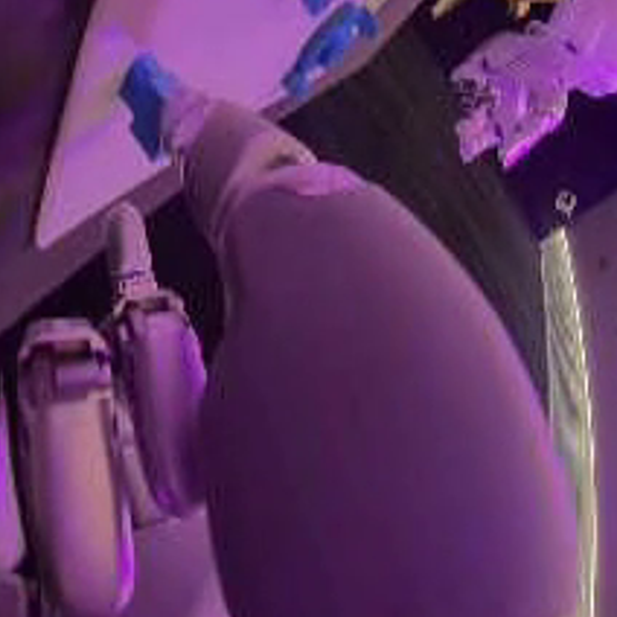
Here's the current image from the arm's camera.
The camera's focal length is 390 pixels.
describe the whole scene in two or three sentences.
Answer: the view is washed in purple light, with a large smooth robot arm section taking up the middle and jointed mechanical parts to its left. near the top there's a pale flat surface with bright blue things by it. a crumpled-looking pale purple object sits at the upper right, and a bright strip runs down the right side.
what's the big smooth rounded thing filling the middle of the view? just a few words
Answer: part of a robot arm
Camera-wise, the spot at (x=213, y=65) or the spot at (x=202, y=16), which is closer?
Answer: spot at (x=202, y=16)
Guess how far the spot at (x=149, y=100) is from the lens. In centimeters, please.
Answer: 11.4
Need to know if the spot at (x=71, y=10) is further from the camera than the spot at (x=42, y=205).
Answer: no
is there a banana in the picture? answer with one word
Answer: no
